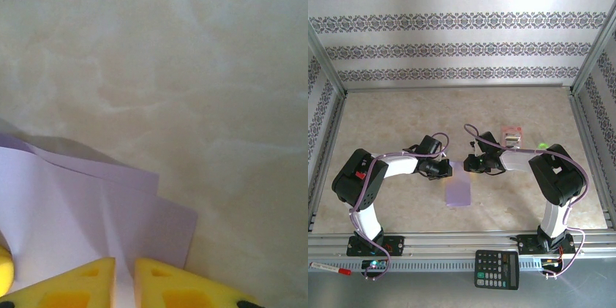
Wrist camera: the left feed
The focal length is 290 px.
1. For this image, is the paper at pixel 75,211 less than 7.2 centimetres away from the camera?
No.
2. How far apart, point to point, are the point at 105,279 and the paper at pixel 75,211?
3.6 centimetres.
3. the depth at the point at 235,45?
7.4 centimetres.
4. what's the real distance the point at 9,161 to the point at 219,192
8.3 centimetres.
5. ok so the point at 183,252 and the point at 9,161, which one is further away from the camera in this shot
The point at 9,161.
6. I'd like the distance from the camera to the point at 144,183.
8.9 centimetres.
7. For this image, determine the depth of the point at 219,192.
7.9 centimetres.
